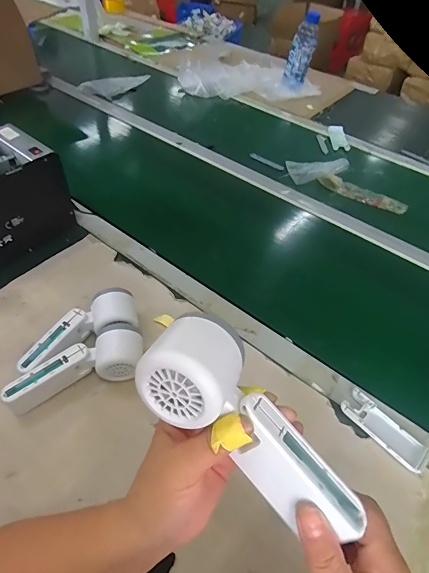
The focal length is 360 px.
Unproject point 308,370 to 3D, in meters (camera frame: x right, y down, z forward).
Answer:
(0.126, 0.114, 0.495)

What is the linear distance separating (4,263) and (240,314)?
39.1 cm

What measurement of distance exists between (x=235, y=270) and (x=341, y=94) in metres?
0.68

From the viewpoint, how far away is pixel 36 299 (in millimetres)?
555

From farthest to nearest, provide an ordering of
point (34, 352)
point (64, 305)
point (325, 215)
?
point (325, 215) → point (64, 305) → point (34, 352)

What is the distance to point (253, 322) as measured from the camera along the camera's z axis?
543mm

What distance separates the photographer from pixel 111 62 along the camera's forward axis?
4.621 feet

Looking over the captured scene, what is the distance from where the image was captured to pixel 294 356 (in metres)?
0.51

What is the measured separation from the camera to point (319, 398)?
0.47 m

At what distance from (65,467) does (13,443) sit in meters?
0.07

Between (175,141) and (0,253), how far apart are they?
0.52 m

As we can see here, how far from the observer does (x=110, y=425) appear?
43.6 cm

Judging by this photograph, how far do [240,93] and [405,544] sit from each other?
1.11 meters

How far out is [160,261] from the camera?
24.18 inches

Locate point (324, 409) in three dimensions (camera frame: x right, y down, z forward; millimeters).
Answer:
(139, 156, 465)

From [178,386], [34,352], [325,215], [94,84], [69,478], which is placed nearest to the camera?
[178,386]

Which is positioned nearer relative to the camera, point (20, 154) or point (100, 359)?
point (100, 359)

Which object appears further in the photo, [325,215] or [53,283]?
[325,215]

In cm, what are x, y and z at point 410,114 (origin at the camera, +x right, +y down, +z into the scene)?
(61.7, -54.1, 114.9)

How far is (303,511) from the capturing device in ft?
0.72

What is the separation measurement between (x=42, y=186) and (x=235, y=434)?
501mm

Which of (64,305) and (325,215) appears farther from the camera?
(325,215)

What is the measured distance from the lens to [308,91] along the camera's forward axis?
1124mm
